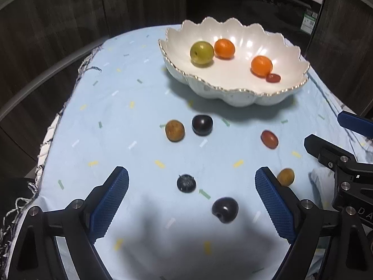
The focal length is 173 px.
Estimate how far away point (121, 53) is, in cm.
37.9
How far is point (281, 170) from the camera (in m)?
0.202
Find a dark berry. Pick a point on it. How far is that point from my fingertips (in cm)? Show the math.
Where the fingertips would meet: pixel (190, 166), depth: about 13.1 cm
Dark berry: pixel (186, 183), depth: about 18.3 cm
Ahead = object depth - fingertip depth = 18.3 - 13.1 = 5.2 cm
Right of the fingertips: about -0.5 cm
Down from the fingertips: about 3.4 cm
Total distance = sqrt(ahead^2 + right^2 + down^2) = sqrt(5.2^2 + (-0.5)^2 + 3.4^2) = 6.2 cm
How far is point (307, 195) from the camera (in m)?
0.174
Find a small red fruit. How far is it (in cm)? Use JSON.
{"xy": [273, 78], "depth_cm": 29.8}
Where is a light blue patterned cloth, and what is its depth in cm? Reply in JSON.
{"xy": [126, 109], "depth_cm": 26.5}
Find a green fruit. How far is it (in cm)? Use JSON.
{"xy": [202, 53], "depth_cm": 30.8}
